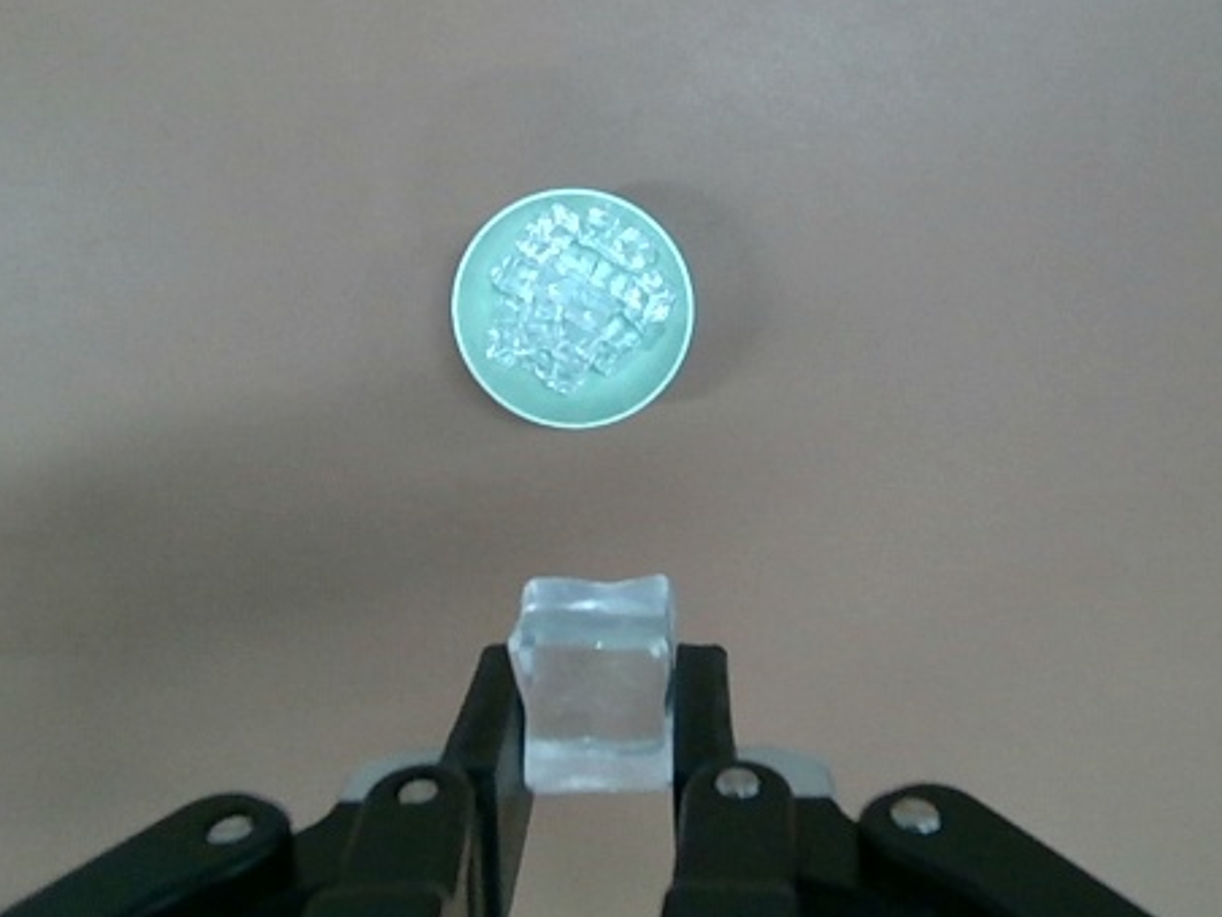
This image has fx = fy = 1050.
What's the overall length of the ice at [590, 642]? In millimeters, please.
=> Approximately 30 mm.
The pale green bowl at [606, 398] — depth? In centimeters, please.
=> Approximately 61.0 cm.
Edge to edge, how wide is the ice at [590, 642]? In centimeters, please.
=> Approximately 2.1 cm.
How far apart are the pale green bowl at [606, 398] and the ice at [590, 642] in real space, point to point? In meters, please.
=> Approximately 0.464 m.
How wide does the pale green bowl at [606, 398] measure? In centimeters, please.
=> Approximately 13.5 cm.
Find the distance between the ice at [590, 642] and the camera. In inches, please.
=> Approximately 5.8 in.
